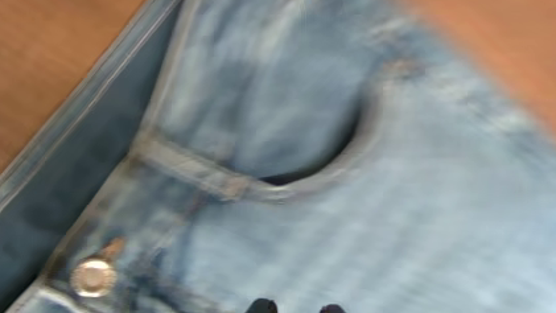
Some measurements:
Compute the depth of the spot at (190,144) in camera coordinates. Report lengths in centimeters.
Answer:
Roughly 21.8 cm.
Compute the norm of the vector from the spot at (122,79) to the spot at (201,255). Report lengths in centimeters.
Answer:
9.6 cm
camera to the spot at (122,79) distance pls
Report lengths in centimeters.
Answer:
I'd say 20.9 cm.
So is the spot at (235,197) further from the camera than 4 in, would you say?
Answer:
yes
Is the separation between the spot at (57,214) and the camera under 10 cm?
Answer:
no
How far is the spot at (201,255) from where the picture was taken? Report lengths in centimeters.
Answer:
I'd estimate 22.6 cm.
